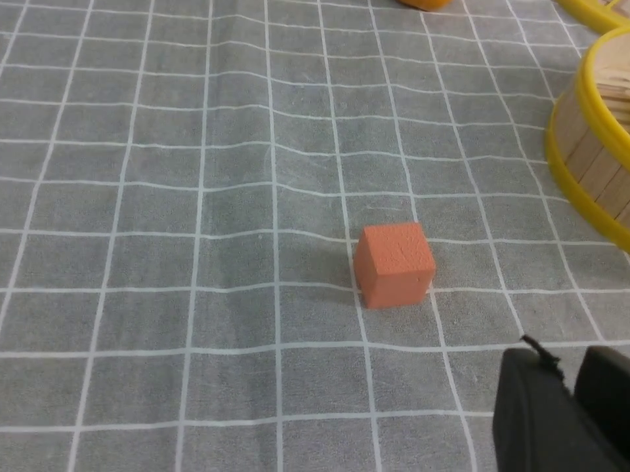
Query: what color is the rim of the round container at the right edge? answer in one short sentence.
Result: the rim is yellow.
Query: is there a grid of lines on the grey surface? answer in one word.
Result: yes
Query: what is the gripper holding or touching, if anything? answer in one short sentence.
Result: it doesn't appear to be holding anything, though only part of it is in view.
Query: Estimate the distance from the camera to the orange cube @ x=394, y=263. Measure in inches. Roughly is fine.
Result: 13
